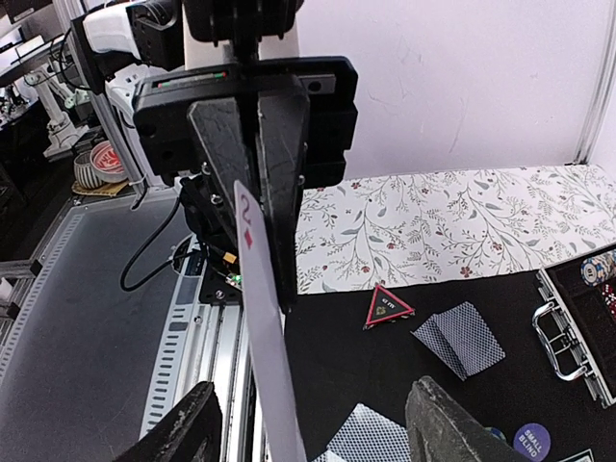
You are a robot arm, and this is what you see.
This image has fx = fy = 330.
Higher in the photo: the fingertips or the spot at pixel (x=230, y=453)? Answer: the fingertips
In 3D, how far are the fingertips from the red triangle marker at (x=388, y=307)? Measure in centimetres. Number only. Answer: 31.0
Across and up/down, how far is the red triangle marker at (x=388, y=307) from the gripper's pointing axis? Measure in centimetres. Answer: 9.5 to the right, then 16.3 down
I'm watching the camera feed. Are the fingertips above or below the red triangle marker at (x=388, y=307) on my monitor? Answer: below
